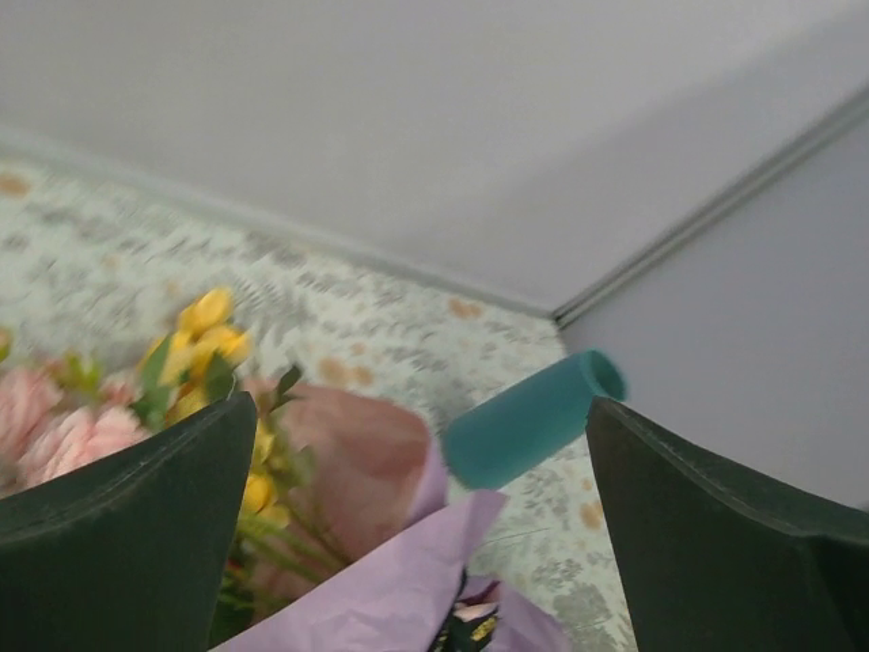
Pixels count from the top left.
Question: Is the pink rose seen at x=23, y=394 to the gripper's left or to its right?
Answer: left

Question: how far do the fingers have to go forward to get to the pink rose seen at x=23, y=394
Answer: 133 millimeters

